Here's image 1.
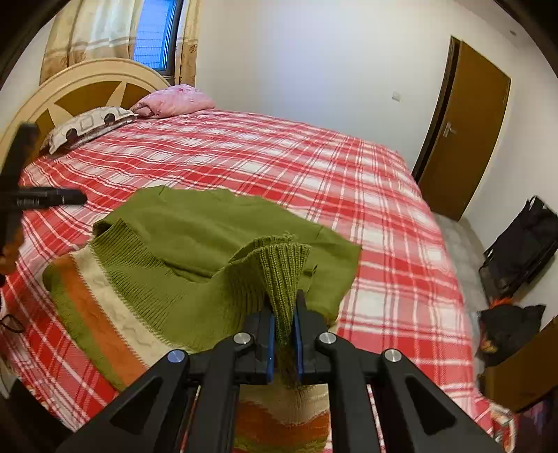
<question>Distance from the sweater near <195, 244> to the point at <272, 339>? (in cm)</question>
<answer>25.2</answer>
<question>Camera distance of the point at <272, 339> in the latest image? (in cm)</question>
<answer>7.6</answer>
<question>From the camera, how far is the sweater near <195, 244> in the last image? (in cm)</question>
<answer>29.5</answer>
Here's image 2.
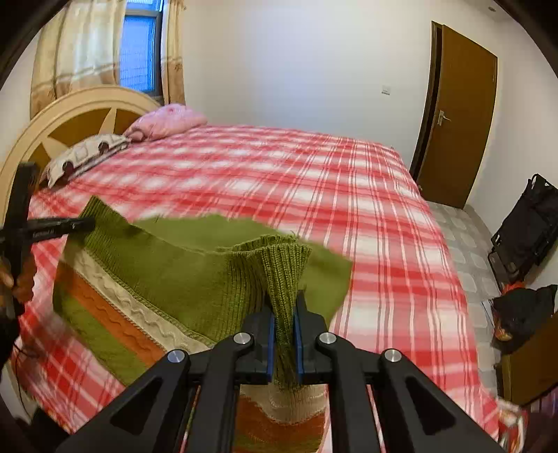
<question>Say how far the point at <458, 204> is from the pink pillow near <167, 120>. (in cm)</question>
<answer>305.9</answer>
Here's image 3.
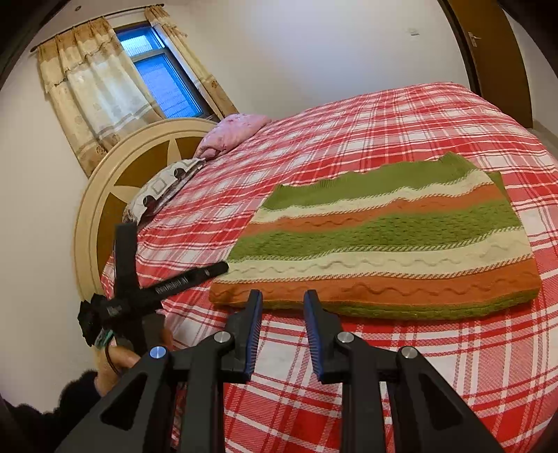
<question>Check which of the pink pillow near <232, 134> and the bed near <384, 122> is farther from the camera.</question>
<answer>pink pillow</answer>
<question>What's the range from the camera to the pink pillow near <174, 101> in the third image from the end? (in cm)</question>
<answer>112.5</answer>
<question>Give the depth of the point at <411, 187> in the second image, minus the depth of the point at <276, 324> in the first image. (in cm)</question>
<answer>57.3</answer>
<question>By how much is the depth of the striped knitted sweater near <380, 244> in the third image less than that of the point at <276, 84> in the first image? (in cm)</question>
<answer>156.8</answer>
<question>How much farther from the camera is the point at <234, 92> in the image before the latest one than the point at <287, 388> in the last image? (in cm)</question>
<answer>169.1</answer>
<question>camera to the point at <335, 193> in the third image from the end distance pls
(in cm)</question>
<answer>51.0</answer>
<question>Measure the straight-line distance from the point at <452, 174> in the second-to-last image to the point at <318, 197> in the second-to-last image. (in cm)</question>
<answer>223.3</answer>
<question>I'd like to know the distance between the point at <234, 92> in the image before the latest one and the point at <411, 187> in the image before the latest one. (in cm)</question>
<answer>209.9</answer>
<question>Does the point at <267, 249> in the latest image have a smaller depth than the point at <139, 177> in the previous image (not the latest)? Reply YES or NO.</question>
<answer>YES</answer>
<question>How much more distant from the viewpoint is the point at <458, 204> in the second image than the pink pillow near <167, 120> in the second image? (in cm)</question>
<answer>70.4</answer>
